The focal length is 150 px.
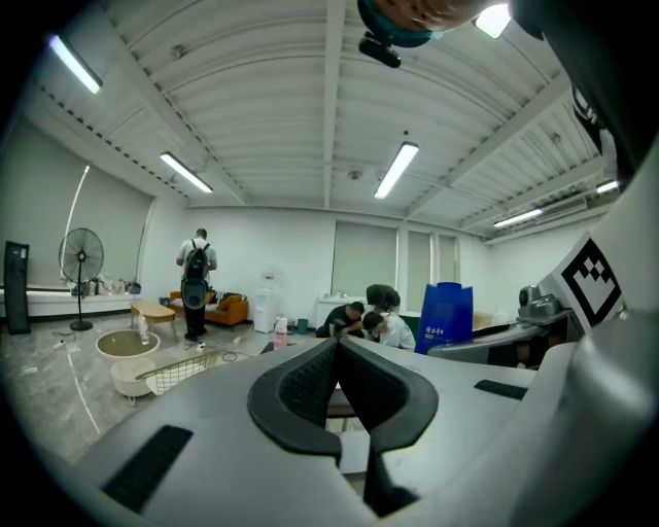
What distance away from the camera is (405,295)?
3.31 metres

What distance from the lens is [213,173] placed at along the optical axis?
1.96 meters

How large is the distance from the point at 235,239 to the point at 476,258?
6372 mm

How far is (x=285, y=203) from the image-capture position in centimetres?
321.4

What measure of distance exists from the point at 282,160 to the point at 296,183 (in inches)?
26.04

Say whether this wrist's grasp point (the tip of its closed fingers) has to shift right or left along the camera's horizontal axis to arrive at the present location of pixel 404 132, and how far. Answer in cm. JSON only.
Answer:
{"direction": "right", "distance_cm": 83.4}

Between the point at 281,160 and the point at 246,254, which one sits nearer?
the point at 281,160

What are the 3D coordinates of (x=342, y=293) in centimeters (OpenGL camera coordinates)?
(23.2, -65.0, -319.8)

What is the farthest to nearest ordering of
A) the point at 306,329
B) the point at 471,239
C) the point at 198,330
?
1. the point at 471,239
2. the point at 306,329
3. the point at 198,330

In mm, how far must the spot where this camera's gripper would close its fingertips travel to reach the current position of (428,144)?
2377

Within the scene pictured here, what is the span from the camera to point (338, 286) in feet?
10.89

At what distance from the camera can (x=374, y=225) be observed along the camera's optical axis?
3551 millimetres

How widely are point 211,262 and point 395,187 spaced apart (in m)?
3.29

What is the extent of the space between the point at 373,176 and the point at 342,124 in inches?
43.09

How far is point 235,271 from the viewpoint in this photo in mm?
3146

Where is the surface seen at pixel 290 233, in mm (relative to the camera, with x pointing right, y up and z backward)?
(-891, 659, -3334)

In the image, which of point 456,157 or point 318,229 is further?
point 318,229

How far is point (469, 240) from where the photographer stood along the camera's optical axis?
3542 millimetres

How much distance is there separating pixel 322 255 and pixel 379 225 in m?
1.52

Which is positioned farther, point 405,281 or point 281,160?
point 405,281

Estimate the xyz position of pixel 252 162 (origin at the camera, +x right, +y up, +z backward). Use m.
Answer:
(-1.237, 1.593, -2.044)

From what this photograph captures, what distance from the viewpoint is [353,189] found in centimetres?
278.6

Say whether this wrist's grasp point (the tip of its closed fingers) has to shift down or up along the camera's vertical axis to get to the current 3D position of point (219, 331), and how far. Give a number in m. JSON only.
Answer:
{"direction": "down", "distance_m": 1.169}

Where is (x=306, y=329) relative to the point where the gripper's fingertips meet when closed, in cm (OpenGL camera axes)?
(-50.7, -129.3, -283.5)

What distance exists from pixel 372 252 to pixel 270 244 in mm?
2295

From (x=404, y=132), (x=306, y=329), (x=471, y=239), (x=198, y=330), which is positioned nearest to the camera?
(x=404, y=132)

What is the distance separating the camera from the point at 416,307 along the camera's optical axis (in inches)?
131.07
